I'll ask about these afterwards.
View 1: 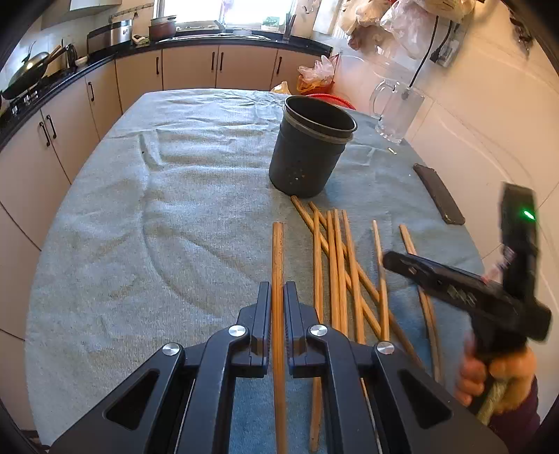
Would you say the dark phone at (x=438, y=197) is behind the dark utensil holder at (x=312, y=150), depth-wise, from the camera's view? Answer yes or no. Yes
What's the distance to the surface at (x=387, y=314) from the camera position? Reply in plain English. The surface at (x=387, y=314) sits about 17.5 cm away.
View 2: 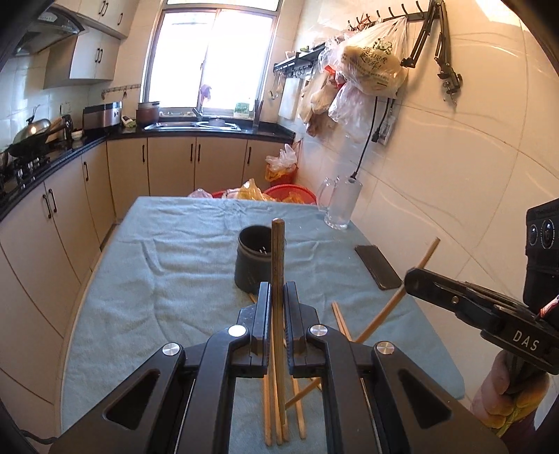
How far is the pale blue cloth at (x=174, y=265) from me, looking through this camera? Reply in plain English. 38.9 cm, roughly.
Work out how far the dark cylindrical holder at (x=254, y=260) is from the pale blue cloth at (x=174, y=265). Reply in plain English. About 17.9 cm.
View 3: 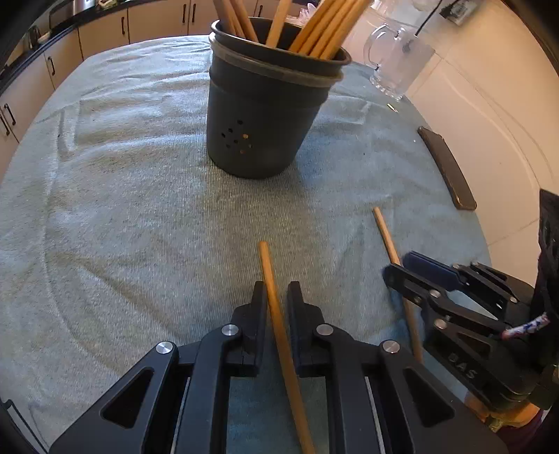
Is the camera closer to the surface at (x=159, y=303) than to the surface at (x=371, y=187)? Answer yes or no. Yes
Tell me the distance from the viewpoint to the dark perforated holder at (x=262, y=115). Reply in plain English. Its depth is about 10.4 cm.
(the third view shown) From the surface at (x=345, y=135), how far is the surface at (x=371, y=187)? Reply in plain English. Somewhere around 6.9 cm.
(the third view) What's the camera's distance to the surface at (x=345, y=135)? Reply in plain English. About 21.2 cm from the camera.
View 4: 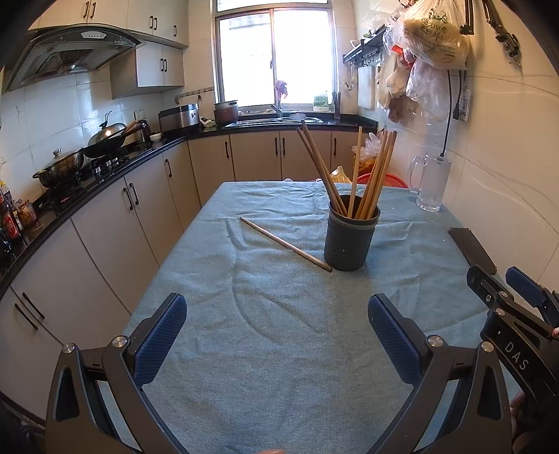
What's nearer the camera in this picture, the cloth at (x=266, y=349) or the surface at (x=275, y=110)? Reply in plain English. the cloth at (x=266, y=349)
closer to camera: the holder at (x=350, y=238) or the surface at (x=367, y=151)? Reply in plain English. The nearer one is the holder at (x=350, y=238).
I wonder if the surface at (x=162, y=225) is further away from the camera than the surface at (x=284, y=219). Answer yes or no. Yes
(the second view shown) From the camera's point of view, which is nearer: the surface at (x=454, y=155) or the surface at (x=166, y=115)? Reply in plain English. It looks like the surface at (x=454, y=155) is nearer.
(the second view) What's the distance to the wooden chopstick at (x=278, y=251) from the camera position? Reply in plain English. Roughly 10.9 cm from the viewpoint.
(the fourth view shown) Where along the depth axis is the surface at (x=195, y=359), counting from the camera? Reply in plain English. 21.6 cm, roughly.
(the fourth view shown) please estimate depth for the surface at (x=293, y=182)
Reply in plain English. Close to 64.1 cm.
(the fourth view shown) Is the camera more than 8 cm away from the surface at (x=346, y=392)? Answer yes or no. Yes
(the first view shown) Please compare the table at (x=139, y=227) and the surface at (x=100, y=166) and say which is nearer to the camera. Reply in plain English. The table at (x=139, y=227) is in front.
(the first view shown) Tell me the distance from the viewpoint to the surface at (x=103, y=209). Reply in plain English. About 18.8 cm from the camera.
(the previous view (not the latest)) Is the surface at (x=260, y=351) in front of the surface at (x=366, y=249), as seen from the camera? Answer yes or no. Yes
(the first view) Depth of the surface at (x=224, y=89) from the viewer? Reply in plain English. Approximately 42.4 cm.
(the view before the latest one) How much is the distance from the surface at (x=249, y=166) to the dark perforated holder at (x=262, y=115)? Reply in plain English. Around 4.5 cm.
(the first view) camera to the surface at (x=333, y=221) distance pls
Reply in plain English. I'd say 23.4 cm.
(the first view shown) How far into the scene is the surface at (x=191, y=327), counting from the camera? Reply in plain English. Its depth is about 15.0 cm.
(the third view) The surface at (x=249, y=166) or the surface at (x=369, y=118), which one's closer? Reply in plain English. The surface at (x=249, y=166), it seems.
